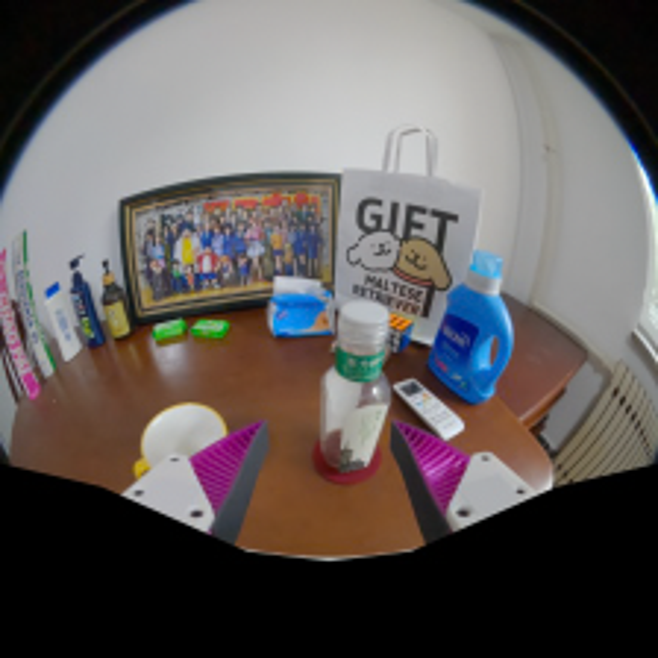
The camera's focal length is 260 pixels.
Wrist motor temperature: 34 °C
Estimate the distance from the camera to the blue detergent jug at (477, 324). ~34.4cm
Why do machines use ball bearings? They reduce friction between moving parts so that they turn smoothly.
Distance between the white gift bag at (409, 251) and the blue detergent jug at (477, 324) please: ~20.1cm
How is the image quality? It is a slightly soft, low-resolution fisheye image with dark edges.
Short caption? Open gripper over a cluttered wooden table
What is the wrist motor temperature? 34 °C
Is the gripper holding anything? No, its jaws are open and don't appear to be gripping anything.
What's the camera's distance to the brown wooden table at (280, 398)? ~38.8cm
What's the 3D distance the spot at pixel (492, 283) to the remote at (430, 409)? ~20.7cm
